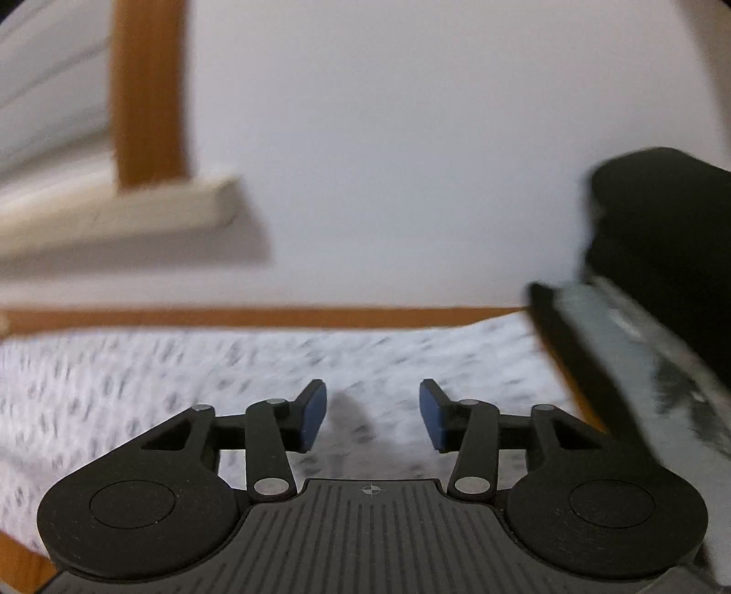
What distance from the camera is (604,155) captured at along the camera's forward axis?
21.6cm

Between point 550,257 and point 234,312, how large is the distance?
27.0cm

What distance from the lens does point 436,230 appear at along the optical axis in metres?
0.25

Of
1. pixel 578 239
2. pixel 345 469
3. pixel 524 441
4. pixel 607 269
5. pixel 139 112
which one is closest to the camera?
pixel 524 441

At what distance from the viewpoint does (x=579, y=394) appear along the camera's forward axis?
19.2cm

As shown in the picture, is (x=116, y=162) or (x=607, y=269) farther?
(x=607, y=269)

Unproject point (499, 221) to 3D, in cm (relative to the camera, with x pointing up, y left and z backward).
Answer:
(6.3, -10.0, -24.6)

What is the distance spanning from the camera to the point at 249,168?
0.700ft

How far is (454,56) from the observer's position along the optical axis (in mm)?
181

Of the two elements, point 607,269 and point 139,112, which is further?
point 607,269

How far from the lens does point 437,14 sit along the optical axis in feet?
0.54

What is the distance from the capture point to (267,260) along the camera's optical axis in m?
0.25

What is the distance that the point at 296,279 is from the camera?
0.26 metres

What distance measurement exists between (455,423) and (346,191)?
0.18m

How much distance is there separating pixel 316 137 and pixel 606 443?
22.5cm

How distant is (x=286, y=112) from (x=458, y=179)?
12.9 cm

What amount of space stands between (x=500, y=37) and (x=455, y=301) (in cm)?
21.5

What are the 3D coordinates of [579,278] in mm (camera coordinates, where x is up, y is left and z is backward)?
(23, -195, -277)

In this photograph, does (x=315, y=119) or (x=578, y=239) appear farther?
(x=578, y=239)

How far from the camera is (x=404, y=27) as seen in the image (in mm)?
170

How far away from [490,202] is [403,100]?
0.10m

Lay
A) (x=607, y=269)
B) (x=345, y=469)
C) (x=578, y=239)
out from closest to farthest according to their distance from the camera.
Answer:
(x=345, y=469) → (x=607, y=269) → (x=578, y=239)

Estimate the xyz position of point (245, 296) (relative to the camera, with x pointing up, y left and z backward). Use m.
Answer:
(0.005, 0.102, -0.264)
